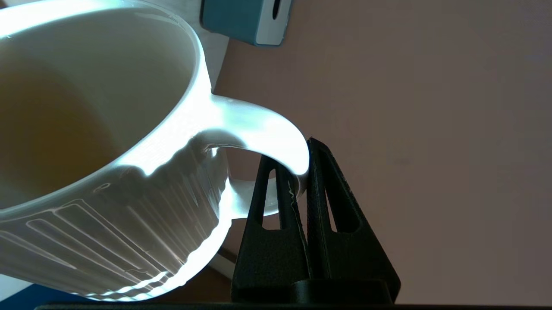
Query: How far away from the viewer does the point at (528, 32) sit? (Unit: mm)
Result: 337
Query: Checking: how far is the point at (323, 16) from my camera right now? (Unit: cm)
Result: 42.1
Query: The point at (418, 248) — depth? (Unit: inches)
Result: 19.1
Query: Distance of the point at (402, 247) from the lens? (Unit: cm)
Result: 49.6
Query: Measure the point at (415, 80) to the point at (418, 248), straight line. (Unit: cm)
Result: 29.0
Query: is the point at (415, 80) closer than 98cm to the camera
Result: Yes
